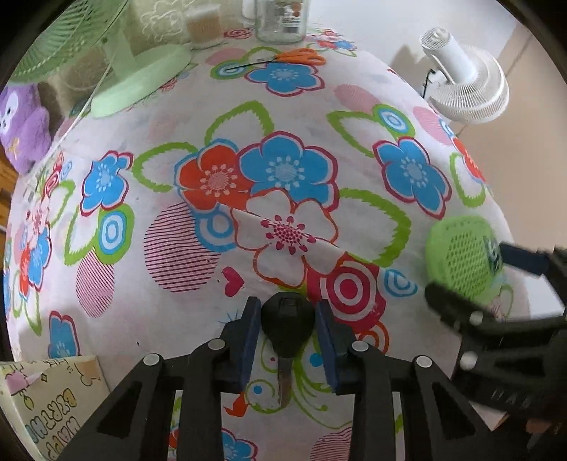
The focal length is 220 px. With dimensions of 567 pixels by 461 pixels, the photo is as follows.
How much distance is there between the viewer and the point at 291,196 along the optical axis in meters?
0.147

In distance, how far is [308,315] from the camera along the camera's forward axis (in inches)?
4.73

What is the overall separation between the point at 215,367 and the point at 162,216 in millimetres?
116

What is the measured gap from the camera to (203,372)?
2.44 inches

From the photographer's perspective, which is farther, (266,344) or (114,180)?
(114,180)

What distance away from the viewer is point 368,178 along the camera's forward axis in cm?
15.4

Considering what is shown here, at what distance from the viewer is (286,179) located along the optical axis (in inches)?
5.93

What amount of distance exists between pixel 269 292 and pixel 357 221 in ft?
0.250

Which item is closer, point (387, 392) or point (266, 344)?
point (387, 392)

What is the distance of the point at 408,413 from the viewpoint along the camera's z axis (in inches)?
2.05

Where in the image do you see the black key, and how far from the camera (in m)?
[287, 328], 0.117 m

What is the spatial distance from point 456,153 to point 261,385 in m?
0.292

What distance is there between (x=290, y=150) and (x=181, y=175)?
87 millimetres

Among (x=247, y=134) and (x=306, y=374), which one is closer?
(x=306, y=374)

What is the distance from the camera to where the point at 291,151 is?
15.8cm

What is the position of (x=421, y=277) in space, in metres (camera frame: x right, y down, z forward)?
(0.099, 0.021, 0.136)

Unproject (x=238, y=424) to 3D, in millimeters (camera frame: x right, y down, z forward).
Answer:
(-31, 116, 106)

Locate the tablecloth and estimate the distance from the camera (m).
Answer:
[283, 106], 0.172 m

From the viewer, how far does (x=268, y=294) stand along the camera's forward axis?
0.130m
